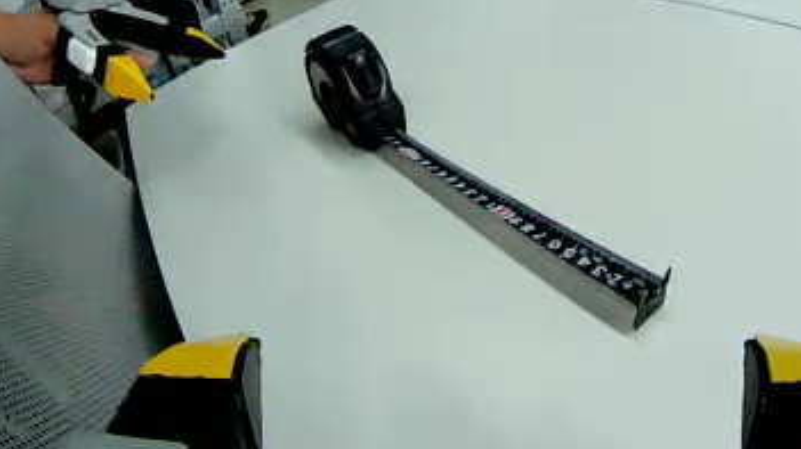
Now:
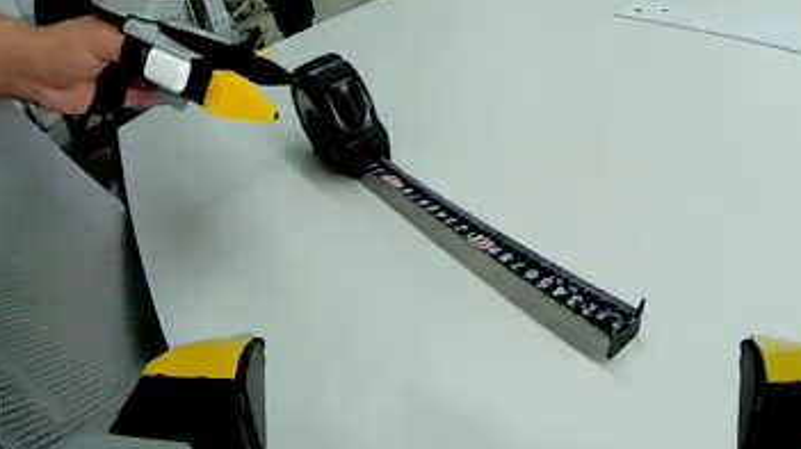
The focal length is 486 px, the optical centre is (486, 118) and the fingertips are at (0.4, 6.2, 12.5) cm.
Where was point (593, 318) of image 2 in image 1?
[619, 288]
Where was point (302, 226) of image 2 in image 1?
[318, 199]
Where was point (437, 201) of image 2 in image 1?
[455, 172]
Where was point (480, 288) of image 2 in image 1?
[501, 259]
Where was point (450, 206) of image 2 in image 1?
[469, 177]
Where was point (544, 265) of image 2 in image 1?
[567, 235]
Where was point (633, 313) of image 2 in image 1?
[658, 283]
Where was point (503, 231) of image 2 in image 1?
[522, 201]
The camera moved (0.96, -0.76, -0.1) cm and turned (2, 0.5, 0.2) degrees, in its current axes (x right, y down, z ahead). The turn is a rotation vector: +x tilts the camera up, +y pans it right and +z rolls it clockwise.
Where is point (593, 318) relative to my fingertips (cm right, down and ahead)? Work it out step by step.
Same point in image 1: (619, 288)
Lens distortion: large, but it has little effect on this depth
Corrected for the turn = (619, 288) rotated by (-2, -0.5, -0.2) degrees = (617, 306)
Shift in x = 617 - 593 = 24 px
Pixels from centre = 617 - 486 = 131 px
Depth = (focal length · move right - pixels from centre · move ahead) / shift = (486 · 0.96 - 131 · (-0.1)) / 24 = (466.56 - (-13.1)) / 24 = 479.66 / 24 = 20.0 cm
Right of the camera ≈ 4.8 cm
Down from the camera ≈ 8.9 cm
From the fingertips = (right, down, depth) - fingertips = (4.8, 8.9, 20.0) - (0.4, 6.2, 12.5) = (4.4, 2.7, 7.5) cm
Between the fingers? no
